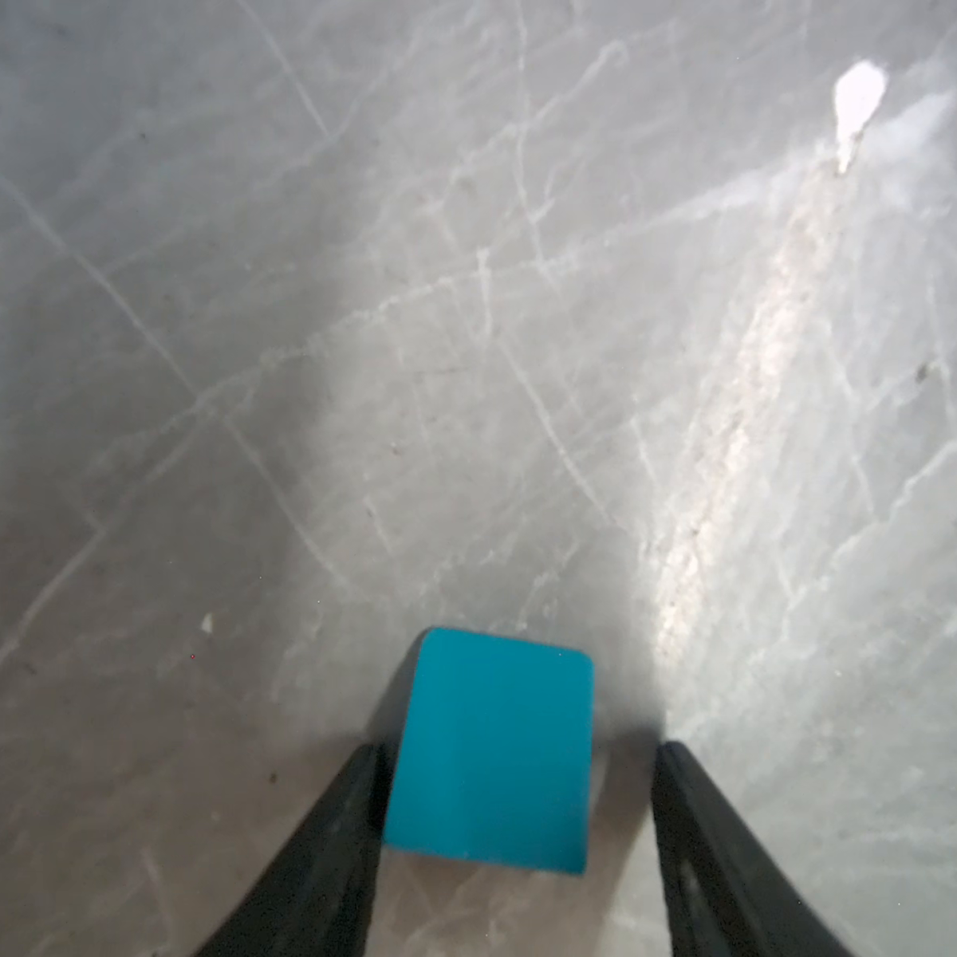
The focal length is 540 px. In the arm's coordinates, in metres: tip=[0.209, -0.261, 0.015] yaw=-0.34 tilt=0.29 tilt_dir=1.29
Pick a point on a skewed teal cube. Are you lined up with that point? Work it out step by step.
Skewed teal cube: pixel (490, 779)
Spot straight below the gripper: (516, 779)
Error right in the image ≈ -0.004 m
Error up in the image ≈ 0.008 m
Image right, in the arm's axes = (cos(yaw), sin(yaw)) = (cos(-0.34), sin(-0.34)) = (0.943, -0.333)
Image up, in the arm's axes = (-sin(yaw), cos(yaw)) = (0.333, 0.943)
Move = error right × image right + error up × image up = -0.004 × (0.943, -0.333) + 0.008 × (0.333, 0.943) = (-0.001, 0.009) m
New position = tip + move = (0.209, -0.261) + (-0.001, 0.009) = (0.208, -0.252) m
Distance to move = √((-0.001)² + 0.009²) = 0.009 m
Lined up (within 0.02 m)? 0.009 < 0.02, so yes
